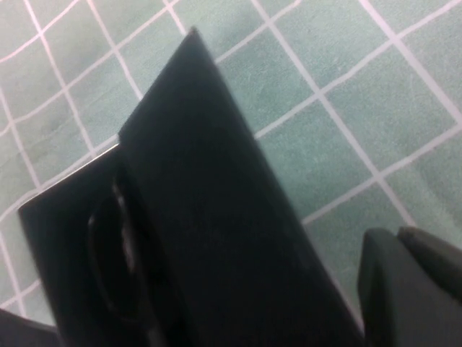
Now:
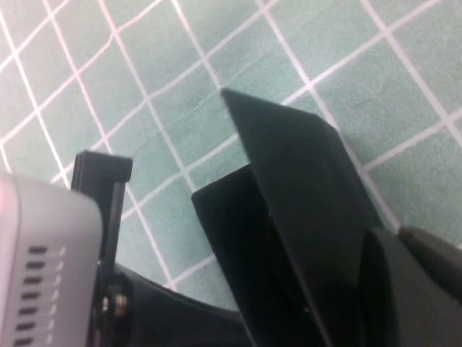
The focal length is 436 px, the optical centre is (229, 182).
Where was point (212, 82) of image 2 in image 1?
[70, 108]
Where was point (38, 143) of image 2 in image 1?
out of view
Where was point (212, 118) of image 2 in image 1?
[67, 140]
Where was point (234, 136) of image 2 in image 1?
[86, 155]
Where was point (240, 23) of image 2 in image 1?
[96, 60]
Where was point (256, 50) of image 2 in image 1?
[108, 83]
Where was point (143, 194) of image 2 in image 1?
[0, 211]
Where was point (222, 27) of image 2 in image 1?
[82, 64]
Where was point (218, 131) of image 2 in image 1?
[72, 151]
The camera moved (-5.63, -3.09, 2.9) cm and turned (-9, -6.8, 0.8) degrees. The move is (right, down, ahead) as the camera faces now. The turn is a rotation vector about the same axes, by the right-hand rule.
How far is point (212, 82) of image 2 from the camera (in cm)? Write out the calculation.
Match in image 1: (70, 108)
Lens distortion: small
Without the rotation = (70, 108) rotated by (9, 6.8, -0.8) degrees = (120, 41)
Parallax in x = 120 - 212 = -92 px
Pixels from centre = 120 - 229 = -109 px
Depth = (focal length * move right - pixels from centre * move ahead) / parallax = (436 * (-5.63) - (-109) * 2.9) / (-92) = (-2454.68 - (-316.1)) / (-92) = -2138.58 / (-92) = 23.2 cm
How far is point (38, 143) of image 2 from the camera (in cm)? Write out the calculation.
Match in image 1: out of view, so can't triangulate
Depth: about 29.3 cm
